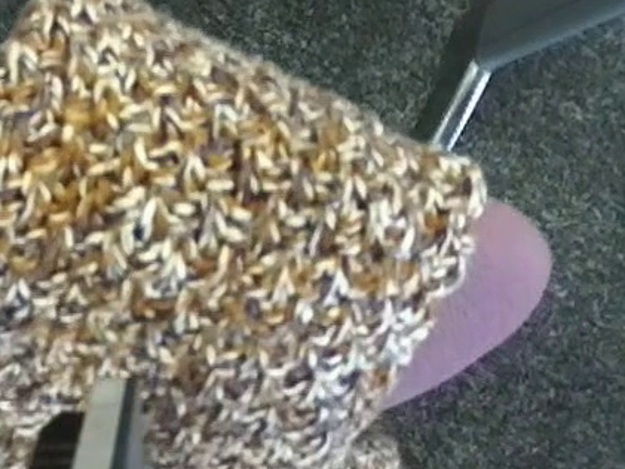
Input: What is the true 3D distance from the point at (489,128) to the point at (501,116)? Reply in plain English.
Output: The real-world distance between the point at (489,128) and the point at (501,116) is approximately 2.1 cm.
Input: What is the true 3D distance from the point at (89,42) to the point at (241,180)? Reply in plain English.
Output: The real-world distance between the point at (89,42) and the point at (241,180) is approximately 3.6 cm.
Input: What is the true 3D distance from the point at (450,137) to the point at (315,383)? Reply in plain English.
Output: The real-world distance between the point at (450,137) and the point at (315,383) is approximately 76.0 cm.
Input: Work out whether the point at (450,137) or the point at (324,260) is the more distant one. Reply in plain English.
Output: Of the point at (450,137) and the point at (324,260), the more distant from the viewpoint is the point at (450,137).
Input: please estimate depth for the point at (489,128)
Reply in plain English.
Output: The point at (489,128) has a depth from the camera of 112.4 cm.
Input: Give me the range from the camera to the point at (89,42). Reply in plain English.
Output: Looking through the camera, the point at (89,42) is about 17.4 cm away.
